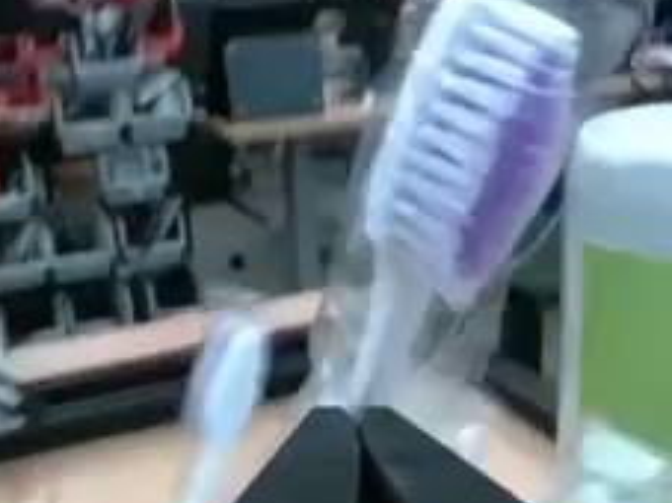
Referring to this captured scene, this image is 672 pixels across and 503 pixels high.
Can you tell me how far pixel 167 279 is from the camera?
89.67 inches

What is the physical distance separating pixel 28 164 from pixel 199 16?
50.9 cm

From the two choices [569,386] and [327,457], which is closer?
[327,457]

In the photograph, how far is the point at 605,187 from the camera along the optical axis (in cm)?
30.8

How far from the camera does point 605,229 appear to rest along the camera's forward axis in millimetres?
309

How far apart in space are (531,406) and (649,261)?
0.996 ft

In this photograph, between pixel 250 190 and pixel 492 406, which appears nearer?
pixel 492 406

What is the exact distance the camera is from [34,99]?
6.684ft

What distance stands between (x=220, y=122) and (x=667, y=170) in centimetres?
195.4

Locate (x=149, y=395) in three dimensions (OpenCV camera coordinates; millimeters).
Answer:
(-120, 92, 601)

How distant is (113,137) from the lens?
6.887 ft

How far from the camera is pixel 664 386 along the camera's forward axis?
1.003 ft

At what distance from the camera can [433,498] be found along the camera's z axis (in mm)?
80

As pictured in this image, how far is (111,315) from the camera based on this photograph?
2.22m

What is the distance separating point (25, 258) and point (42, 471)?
163.1 cm

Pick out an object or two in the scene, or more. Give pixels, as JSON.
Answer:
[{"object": "wrapped purple-bristled toothbrush", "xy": [445, 143]}]

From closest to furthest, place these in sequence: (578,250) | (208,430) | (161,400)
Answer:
1. (208,430)
2. (578,250)
3. (161,400)

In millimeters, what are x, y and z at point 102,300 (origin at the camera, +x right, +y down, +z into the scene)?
(-550, 114, 2199)
